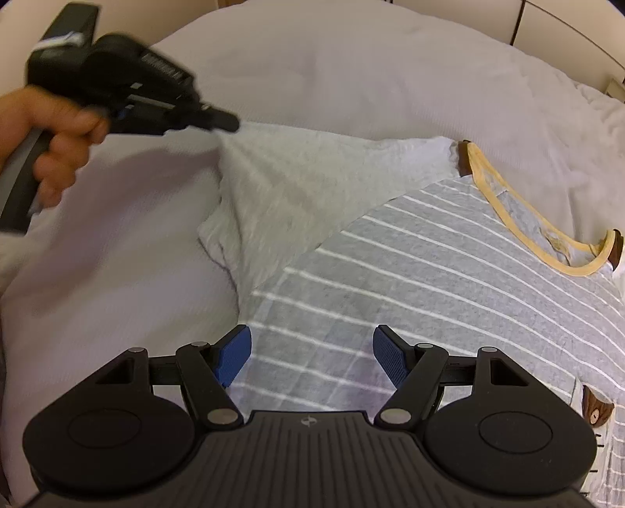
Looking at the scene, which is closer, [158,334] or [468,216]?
[158,334]

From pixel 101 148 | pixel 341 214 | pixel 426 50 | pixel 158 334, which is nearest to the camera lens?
pixel 158 334

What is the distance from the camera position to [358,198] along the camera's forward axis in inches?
8.14

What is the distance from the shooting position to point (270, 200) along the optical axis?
20.1 centimetres

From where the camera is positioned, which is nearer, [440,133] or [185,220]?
[185,220]

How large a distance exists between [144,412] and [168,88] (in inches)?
7.95

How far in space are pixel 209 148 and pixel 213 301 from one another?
144 millimetres

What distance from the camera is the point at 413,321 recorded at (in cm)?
16.4

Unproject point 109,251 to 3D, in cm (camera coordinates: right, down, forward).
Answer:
(-15.6, -1.2, 18.4)

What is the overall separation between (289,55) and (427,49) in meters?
0.260

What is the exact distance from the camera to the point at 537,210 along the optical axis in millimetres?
221

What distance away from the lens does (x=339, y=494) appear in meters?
0.037

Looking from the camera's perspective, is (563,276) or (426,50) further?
(426,50)

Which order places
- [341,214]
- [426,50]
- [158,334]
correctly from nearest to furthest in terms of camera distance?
[158,334] → [341,214] → [426,50]

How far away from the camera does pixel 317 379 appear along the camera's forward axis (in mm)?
143

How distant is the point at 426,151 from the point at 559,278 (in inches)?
6.65

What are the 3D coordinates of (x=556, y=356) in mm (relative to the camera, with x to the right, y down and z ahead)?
(182, 66, 153)

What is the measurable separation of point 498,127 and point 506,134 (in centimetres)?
1.3

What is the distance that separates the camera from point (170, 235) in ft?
0.631

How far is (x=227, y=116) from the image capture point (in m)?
0.212

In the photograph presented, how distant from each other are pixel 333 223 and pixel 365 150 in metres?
0.085

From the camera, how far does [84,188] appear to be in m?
0.219

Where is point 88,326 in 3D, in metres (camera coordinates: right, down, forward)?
(-0.156, 0.041, 0.156)
